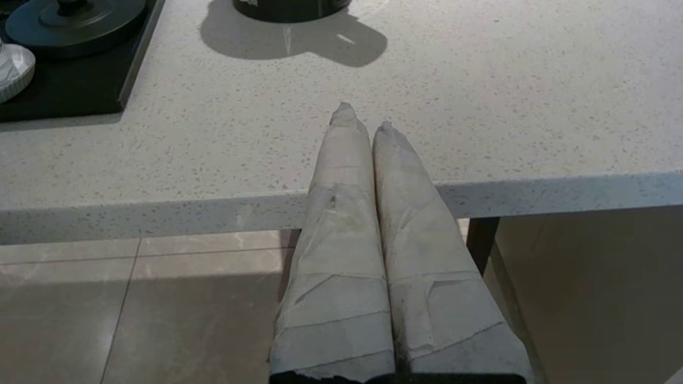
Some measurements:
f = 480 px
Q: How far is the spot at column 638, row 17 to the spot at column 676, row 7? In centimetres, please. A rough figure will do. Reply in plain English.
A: distance from the spot at column 638, row 17 to the spot at column 676, row 7 is roughly 5 centimetres
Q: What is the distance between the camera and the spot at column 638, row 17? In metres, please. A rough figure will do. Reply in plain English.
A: Relative to the camera, the spot at column 638, row 17 sits at a depth of 0.45 metres.
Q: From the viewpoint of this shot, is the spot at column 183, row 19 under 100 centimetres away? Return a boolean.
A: True
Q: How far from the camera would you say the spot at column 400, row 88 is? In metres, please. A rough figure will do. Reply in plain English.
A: Looking through the camera, the spot at column 400, row 88 is about 0.38 metres away.
